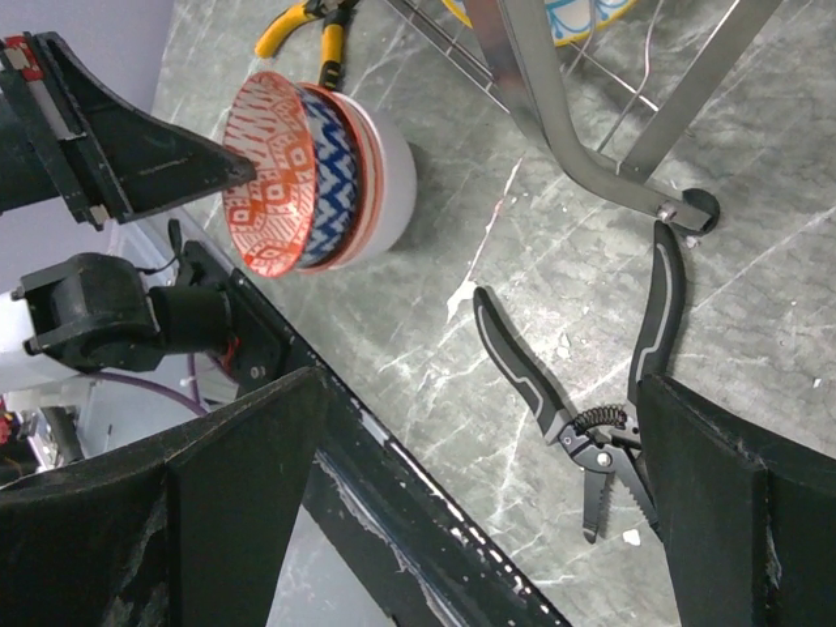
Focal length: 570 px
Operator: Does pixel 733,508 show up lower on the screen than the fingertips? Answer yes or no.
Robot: yes
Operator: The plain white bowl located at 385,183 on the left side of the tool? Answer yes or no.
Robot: yes
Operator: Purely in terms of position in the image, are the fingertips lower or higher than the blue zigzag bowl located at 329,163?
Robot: lower
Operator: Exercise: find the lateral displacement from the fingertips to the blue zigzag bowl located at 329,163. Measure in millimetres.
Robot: 89 mm to the left
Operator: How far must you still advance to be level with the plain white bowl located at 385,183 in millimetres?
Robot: 190 mm
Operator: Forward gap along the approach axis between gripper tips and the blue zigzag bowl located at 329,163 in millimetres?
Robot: 178 mm
